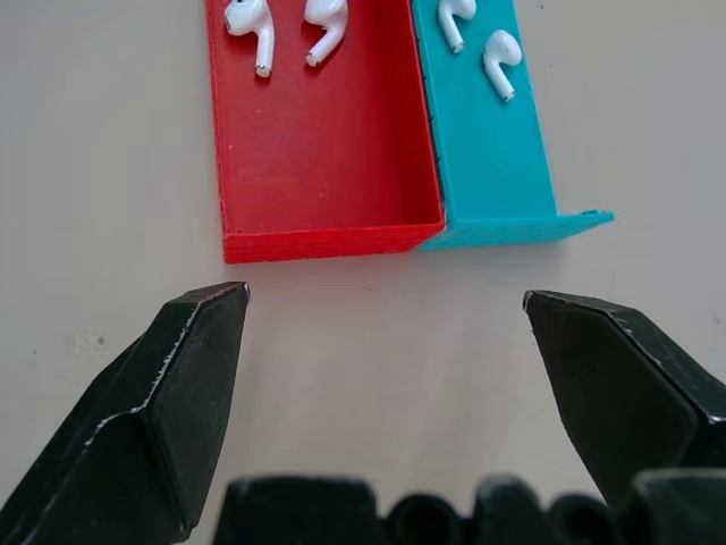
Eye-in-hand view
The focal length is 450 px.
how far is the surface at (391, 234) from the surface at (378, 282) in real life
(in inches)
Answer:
A string stretched from the surface at (378, 282) to the surface at (391, 234) would measure 1.2 in.
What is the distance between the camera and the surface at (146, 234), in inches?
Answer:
Seen from the camera, the surface at (146, 234) lies at a depth of 6.2 in.
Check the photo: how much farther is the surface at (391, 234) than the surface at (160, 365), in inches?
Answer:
The surface at (391, 234) sits deeper in the scene than the surface at (160, 365), by 3.4 in.
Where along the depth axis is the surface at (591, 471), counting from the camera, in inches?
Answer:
The z-distance from the camera to the surface at (591, 471) is 3.2 in.
